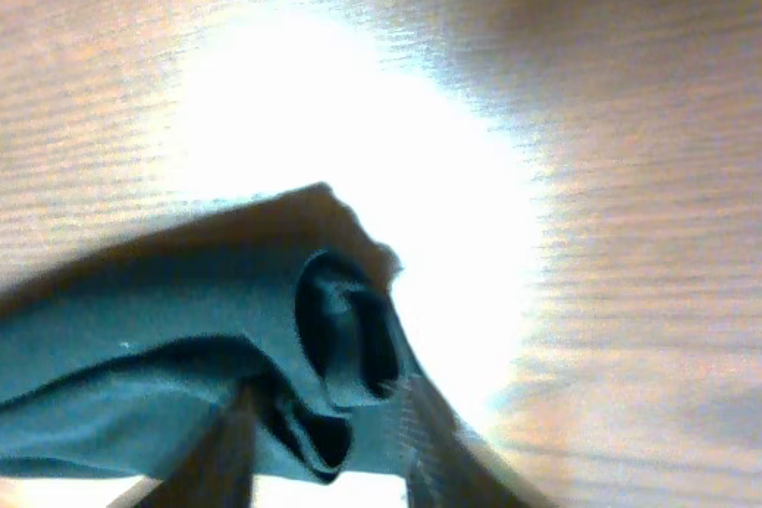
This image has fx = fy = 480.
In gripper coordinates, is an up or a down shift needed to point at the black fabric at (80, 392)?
down
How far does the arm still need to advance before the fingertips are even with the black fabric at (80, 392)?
78 millimetres
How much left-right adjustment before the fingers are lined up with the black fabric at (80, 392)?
left 101 millimetres
